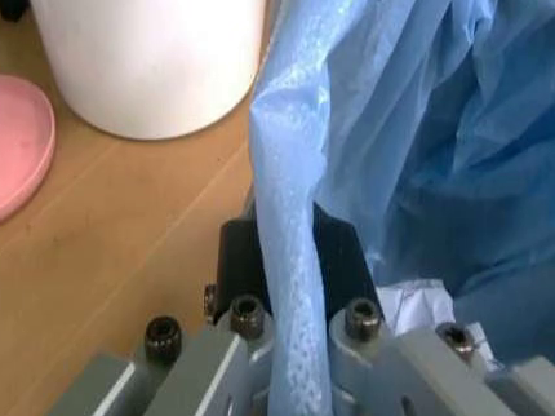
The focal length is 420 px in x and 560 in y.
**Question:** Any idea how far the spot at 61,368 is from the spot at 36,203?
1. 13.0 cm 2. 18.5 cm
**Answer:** 2

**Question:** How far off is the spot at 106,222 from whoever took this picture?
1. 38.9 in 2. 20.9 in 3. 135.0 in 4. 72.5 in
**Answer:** 2

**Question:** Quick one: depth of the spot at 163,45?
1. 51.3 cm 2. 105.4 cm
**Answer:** 1

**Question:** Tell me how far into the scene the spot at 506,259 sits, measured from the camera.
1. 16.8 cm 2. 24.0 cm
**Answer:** 2

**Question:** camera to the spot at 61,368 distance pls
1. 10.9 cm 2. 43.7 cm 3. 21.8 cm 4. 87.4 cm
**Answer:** 2

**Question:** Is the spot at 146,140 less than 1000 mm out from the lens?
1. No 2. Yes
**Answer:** 2

